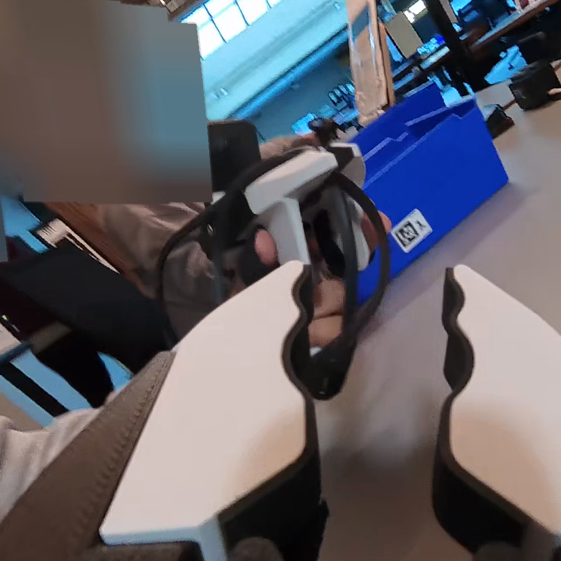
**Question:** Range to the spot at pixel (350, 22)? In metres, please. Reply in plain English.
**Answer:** About 1.477 meters from the camera.

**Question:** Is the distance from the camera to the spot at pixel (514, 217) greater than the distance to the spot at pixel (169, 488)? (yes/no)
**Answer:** yes

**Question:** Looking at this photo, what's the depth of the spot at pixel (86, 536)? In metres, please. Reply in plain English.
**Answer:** 0.068 meters from the camera.

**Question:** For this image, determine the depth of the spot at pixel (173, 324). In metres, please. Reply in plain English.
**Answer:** Estimated at 0.362 meters.

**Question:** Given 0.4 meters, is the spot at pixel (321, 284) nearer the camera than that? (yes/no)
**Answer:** yes

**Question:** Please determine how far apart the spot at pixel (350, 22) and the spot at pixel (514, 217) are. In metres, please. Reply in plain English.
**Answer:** 1.276 meters or so.

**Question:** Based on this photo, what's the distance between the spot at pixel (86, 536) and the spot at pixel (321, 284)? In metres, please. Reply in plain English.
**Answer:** My estimate is 0.222 meters.

